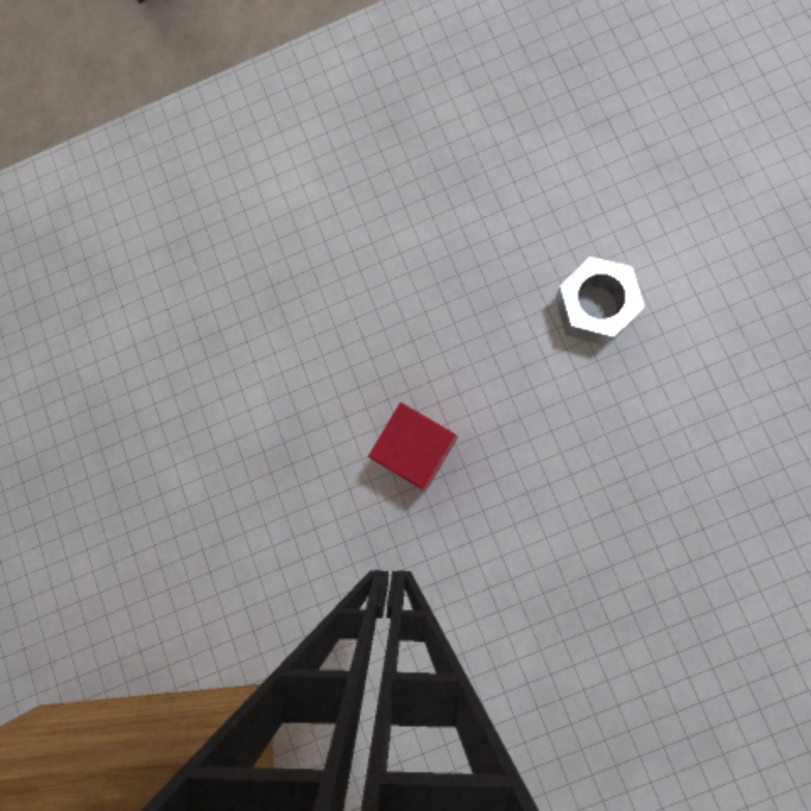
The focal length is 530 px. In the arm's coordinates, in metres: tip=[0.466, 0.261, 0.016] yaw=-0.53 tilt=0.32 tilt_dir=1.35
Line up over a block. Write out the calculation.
Block: at (413, 446)
Going straight down, the gripper lands at: (424, 537)
Gap right in the picture ≈ -0.004 m
Gap up in the picture ≈ 0.040 m
Picture right, in the arm's axes = (cos(yaw), sin(yaw)) = (cos(-0.53), sin(-0.53)) = (0.863, -0.506)
Picture up, in the arm's axes = (-sin(yaw), cos(yaw)) = (0.506, 0.863)
Move = gap right × picture right + gap up × picture up = -0.004 × (0.863, -0.506) + 0.040 × (0.506, 0.863) = (0.017, 0.037) m
Target = tip + move = (0.466, 0.261) + (0.017, 0.037) = (0.483, 0.298) m
Distance to move = √(0.017² + 0.037²) = 0.041 m
Lined up before moving (within 0.02 m)? 0.041 ≥ 0.02, so no
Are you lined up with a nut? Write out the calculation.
Nut: at (607, 281)
Going straight down, the gripper lands at: (424, 537)
Gap right in the picture ≈ 0.079 m
Gap up in the picture ≈ 0.118 m
Picture right, in the arm's axes = (cos(yaw), sin(yaw)) = (cos(-0.53), sin(-0.53)) = (0.863, -0.506)
Picture up, in the arm's axes = (-sin(yaw), cos(yaw)) = (0.506, 0.863)
Move = gap right × picture right + gap up × picture up = 0.079 × (0.863, -0.506) + 0.118 × (0.506, 0.863) = (0.128, 0.062) m
Target = tip + move = (0.466, 0.261) + (0.128, 0.062) = (0.594, 0.323) m
Distance to move = √(0.128² + 0.062²) = 0.142 m
Lined up (within 0.02 m)? 0.142 ≥ 0.02, so no
